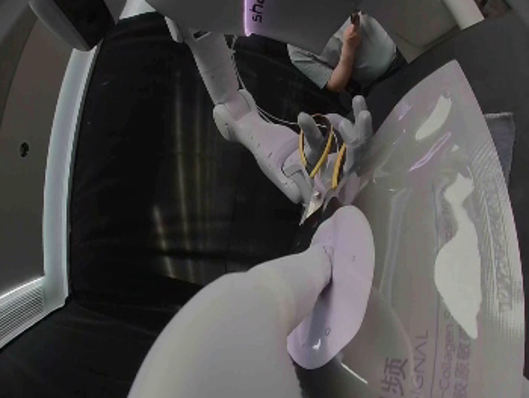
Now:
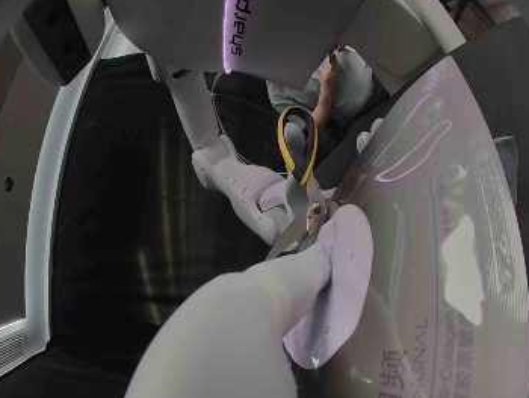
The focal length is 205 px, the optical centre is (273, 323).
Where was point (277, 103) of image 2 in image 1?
[297, 60]
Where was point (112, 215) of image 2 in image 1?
[128, 172]
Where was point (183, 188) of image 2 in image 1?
[199, 144]
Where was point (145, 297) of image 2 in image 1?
[161, 251]
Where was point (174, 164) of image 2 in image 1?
[190, 120]
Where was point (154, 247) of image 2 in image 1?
[171, 202]
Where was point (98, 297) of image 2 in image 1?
[115, 252]
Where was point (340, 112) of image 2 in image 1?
[362, 74]
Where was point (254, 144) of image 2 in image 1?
[274, 99]
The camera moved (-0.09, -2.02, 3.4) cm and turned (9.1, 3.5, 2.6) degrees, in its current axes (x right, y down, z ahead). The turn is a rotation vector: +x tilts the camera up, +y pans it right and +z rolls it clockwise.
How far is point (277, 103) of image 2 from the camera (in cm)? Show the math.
In image 1: (297, 60)
Lens distortion: too large to triangulate
Depth by eye ≈ 83.9 cm
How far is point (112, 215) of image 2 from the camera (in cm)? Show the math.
In image 1: (128, 172)
Lens distortion: too large to triangulate
Depth by eye ≈ 103.0 cm
